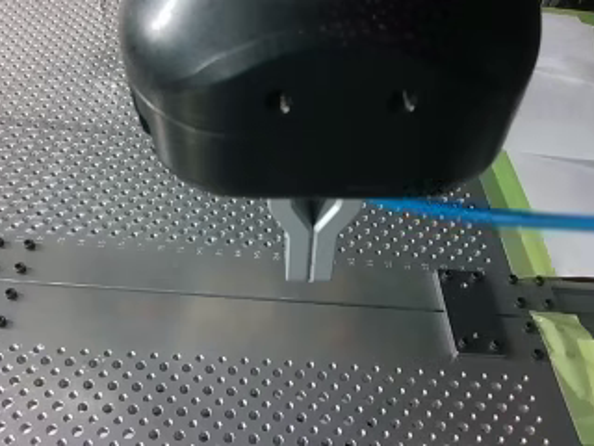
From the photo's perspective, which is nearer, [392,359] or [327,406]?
[327,406]

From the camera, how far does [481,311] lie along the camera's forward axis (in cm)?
57.2

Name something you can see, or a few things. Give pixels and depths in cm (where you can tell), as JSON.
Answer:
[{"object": "blue cable", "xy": [518, 220]}, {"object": "black plate", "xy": [470, 311], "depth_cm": 56.9}]

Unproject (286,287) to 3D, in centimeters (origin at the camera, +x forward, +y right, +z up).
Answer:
(56.2, -1.0, -6.4)

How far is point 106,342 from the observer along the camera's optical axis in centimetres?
49.1

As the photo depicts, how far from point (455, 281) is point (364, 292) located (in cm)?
9.8

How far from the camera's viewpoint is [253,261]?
578mm

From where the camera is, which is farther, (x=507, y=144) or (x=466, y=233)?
(x=507, y=144)

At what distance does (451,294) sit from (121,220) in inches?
13.84

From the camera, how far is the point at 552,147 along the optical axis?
78.7 cm

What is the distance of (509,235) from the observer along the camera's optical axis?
2.151 ft

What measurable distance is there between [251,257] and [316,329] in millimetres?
105

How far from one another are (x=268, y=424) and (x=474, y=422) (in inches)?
7.05

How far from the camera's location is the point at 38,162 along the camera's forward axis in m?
0.630

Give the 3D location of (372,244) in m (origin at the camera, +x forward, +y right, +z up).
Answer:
(0.617, 0.082, -0.023)

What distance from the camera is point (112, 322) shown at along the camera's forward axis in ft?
1.659

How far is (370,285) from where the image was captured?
1.897 feet

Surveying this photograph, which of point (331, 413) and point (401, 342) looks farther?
point (401, 342)
